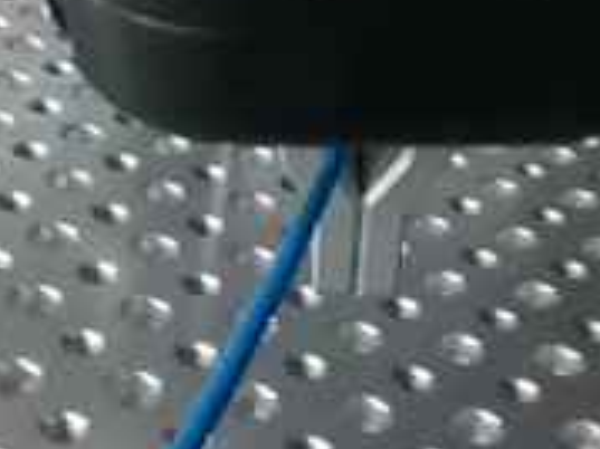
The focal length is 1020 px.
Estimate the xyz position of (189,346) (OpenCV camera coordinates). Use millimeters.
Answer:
(-20, 22, 183)

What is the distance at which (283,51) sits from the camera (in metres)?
0.084

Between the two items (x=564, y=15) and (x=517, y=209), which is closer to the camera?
(x=564, y=15)

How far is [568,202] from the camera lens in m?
0.250

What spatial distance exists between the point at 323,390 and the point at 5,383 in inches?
2.14

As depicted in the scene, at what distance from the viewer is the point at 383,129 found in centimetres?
9.1

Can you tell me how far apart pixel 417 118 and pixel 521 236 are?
0.492 ft

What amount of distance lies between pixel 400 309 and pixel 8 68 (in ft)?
0.387

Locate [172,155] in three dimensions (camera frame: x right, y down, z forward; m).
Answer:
(-0.029, -0.016, 0.232)

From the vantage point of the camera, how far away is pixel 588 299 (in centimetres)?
21.6

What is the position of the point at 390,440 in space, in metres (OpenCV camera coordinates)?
(0.015, 0.037, 0.173)

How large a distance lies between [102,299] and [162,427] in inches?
1.28

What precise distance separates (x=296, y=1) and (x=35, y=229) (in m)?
0.134

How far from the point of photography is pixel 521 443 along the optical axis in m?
0.178

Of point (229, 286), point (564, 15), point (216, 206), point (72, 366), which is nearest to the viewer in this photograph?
point (564, 15)

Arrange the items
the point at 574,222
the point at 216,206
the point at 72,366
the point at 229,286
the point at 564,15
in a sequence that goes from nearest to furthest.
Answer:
the point at 564,15 → the point at 72,366 → the point at 229,286 → the point at 216,206 → the point at 574,222

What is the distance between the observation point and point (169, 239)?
20.7 cm

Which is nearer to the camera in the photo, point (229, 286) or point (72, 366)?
point (72, 366)

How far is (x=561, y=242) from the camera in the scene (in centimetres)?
23.2

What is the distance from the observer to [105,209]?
21.3 centimetres

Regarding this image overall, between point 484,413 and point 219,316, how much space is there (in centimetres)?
5.1

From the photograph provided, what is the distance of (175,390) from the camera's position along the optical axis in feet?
0.567

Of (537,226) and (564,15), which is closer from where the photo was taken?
(564,15)
